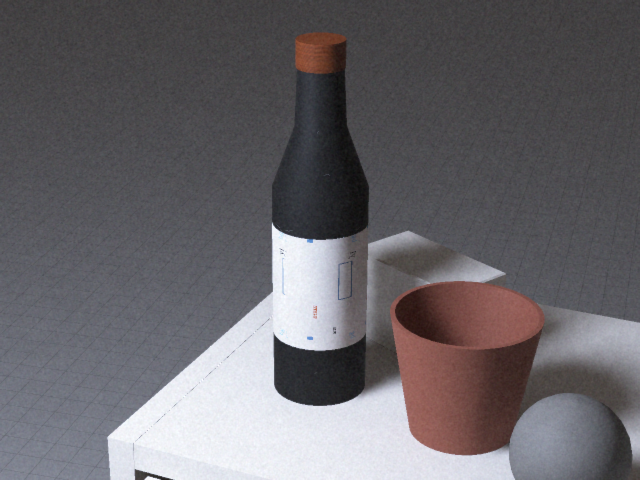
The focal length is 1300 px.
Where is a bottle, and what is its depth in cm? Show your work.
Location: (320, 238)
Endpoints: (320, 32), (320, 405)
Span in the image = 405 - 32 = 373 px
Actual span ≈ 23.5 cm
Depth = focal length × actual span / span in the image = 1300 × 23.5 / 373 = 81.9 cm
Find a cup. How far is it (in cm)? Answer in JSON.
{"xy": [463, 379], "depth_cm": 74.2}
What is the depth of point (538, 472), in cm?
68.8
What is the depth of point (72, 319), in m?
1.60
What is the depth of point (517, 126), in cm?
231.8
